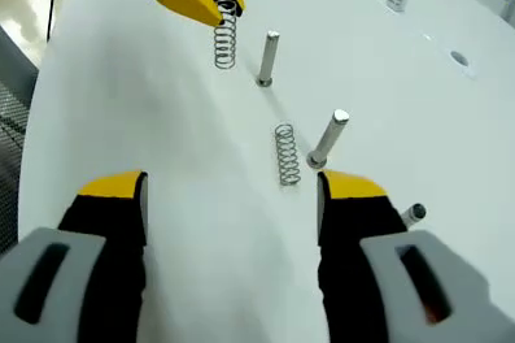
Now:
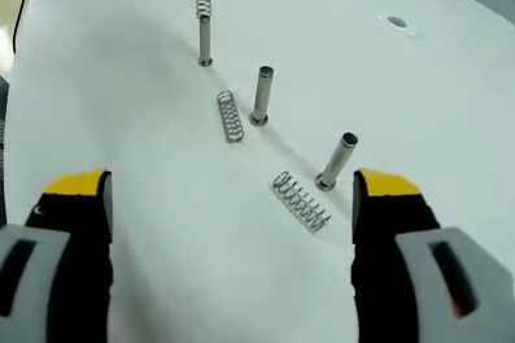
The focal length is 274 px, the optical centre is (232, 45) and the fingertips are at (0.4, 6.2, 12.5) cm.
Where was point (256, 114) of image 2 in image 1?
[315, 156]
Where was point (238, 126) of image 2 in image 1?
[293, 167]
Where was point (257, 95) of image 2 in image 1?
[323, 138]
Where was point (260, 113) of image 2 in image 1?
[320, 156]
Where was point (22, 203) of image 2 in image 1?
[43, 207]
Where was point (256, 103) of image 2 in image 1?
[319, 145]
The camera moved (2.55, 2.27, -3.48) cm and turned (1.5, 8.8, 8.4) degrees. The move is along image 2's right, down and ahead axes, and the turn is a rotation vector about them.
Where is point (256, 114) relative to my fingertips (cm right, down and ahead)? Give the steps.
Match in image 1: (315, 156)
Lens distortion: too large to triangulate
Depth ≈ 23.5 cm
Right of the camera ≈ 2.1 cm
Down from the camera ≈ 6.1 cm
Offset = (right, down, depth) - fingertips = (2.1, 6.1, 23.5) - (0.4, 6.2, 12.5) = (1.7, -0.1, 11.0) cm
Between the fingers? no
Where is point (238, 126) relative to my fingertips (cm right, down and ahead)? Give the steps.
Match in image 1: (293, 167)
Lens distortion: too large to triangulate
Depth ≈ 23.3 cm
Right of the camera ≈ 0.5 cm
Down from the camera ≈ 7.1 cm
Offset = (right, down, depth) - fingertips = (0.5, 7.1, 23.3) - (0.4, 6.2, 12.5) = (0.1, 0.9, 10.8) cm
Between the fingers? no
